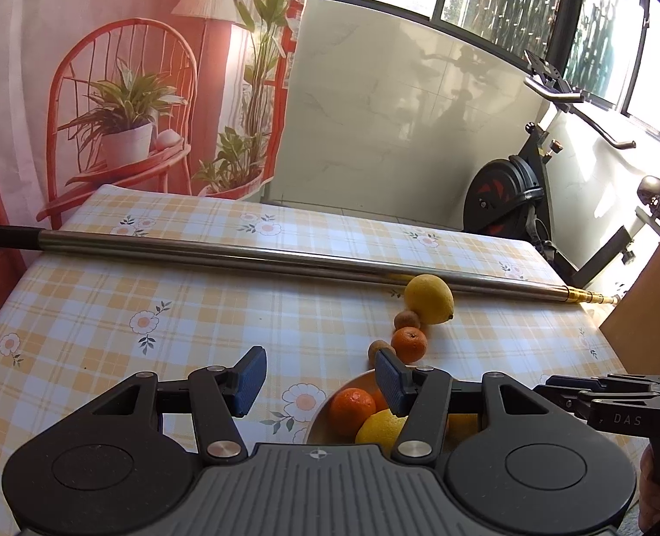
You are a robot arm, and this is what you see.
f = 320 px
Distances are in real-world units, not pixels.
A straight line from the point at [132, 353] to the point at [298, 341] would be 0.166 meters long.
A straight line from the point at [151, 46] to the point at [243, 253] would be 0.550 meters long.
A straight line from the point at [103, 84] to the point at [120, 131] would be 0.123 meters long.
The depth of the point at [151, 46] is 0.491 meters.
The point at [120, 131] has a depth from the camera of 0.540 meters.
